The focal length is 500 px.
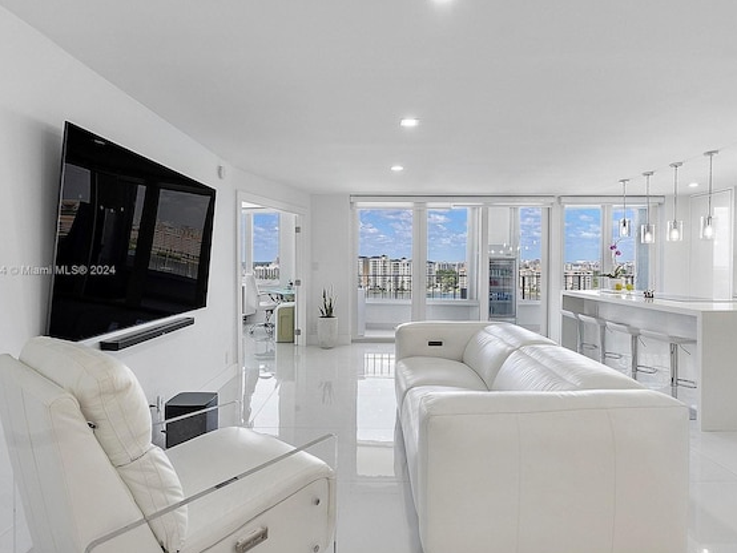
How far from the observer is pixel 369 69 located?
2667 mm

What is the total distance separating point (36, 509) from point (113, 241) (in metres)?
1.61

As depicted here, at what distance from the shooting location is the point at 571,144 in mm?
4341

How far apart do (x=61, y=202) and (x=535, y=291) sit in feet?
23.0

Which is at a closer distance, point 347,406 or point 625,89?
point 625,89

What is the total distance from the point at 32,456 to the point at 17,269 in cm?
115

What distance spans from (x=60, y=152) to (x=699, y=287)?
8319 millimetres

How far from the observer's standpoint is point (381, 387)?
5.10m

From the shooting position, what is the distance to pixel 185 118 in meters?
3.66

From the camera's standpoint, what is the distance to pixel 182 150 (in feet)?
13.4

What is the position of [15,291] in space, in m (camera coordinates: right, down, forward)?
(-1.55, 0.07, 2.19)

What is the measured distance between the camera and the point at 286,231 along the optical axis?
9586 mm

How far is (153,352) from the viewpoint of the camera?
358cm

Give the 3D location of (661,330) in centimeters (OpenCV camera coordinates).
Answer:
(301, 55, 507)

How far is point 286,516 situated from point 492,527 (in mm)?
830

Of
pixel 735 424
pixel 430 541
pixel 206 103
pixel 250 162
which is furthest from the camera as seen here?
pixel 250 162

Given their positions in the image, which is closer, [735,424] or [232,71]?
[232,71]

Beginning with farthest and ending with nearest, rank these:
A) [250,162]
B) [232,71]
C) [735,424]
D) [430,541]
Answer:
[250,162] → [735,424] → [232,71] → [430,541]

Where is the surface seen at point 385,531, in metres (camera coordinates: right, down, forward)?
(0.08, 1.23, 2.41)

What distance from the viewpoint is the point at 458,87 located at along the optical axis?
293 cm

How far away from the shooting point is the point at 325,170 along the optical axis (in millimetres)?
5693

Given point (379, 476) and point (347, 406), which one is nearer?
point (379, 476)

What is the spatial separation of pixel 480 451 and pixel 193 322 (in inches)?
113
